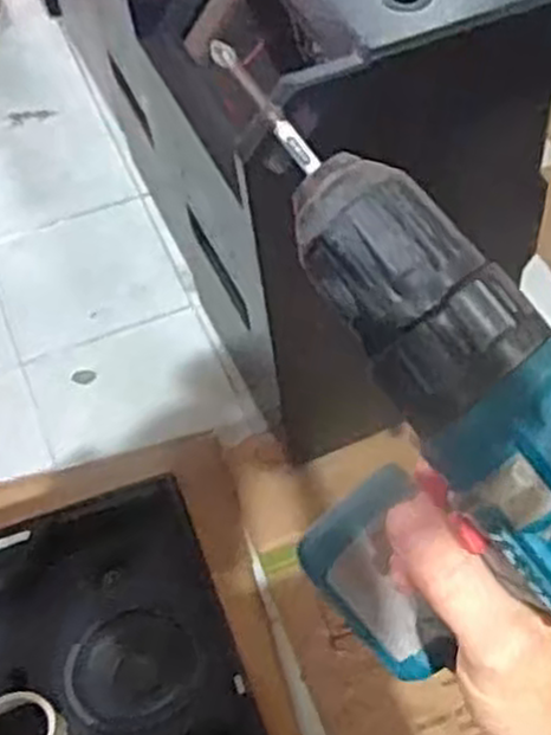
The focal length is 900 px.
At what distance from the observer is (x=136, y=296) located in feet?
6.860

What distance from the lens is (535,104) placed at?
1387 mm

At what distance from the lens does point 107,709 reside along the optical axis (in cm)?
105.9

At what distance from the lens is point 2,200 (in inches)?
95.78

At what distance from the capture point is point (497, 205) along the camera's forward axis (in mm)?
1450

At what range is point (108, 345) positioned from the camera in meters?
2.070

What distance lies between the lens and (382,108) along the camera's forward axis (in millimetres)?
1368

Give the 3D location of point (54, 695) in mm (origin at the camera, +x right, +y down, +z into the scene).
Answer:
(-262, 393, 1064)

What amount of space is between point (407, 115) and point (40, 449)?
1.038m

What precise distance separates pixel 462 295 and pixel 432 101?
120.5 centimetres

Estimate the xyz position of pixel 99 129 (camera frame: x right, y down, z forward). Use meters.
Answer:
(-0.432, -0.583, 2.471)

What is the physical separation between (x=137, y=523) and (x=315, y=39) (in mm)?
684

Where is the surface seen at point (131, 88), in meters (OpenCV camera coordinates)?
(-0.291, -0.570, 2.055)

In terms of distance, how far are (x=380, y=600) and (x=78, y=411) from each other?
5.535 feet

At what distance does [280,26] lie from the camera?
177.8 centimetres

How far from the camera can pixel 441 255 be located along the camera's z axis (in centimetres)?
23.8

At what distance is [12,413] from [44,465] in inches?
6.21
